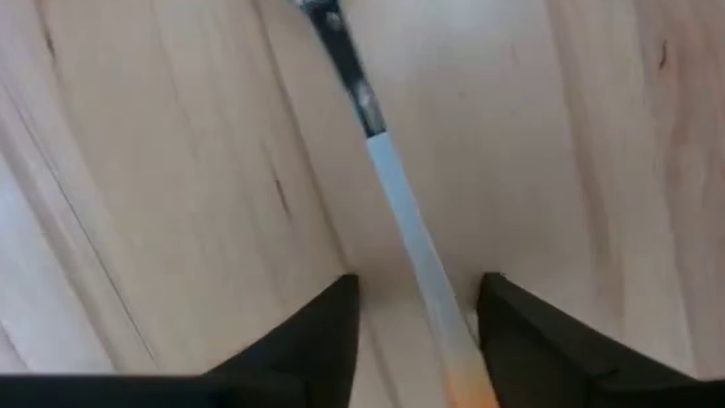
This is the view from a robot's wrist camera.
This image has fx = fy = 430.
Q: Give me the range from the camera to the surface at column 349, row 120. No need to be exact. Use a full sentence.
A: The surface at column 349, row 120 sits 95 millimetres from the camera.
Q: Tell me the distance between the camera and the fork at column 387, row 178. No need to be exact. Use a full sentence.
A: Seen from the camera, the fork at column 387, row 178 lies at a depth of 97 millimetres.
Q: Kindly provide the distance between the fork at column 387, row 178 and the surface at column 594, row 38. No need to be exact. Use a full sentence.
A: The vector from the fork at column 387, row 178 to the surface at column 594, row 38 has a length of 53 millimetres.
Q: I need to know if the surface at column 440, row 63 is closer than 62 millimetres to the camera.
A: no
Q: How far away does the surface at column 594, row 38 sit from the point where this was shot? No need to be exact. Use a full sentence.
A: The distance between the lens and the surface at column 594, row 38 is 89 millimetres.
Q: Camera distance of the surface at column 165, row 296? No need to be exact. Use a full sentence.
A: The surface at column 165, row 296 sits 105 millimetres from the camera.
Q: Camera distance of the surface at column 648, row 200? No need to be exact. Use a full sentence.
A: The estimated depth of the surface at column 648, row 200 from the camera is 94 millimetres.
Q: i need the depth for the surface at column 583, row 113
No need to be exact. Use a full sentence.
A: In this image, the depth of the surface at column 583, row 113 is roughly 92 millimetres.
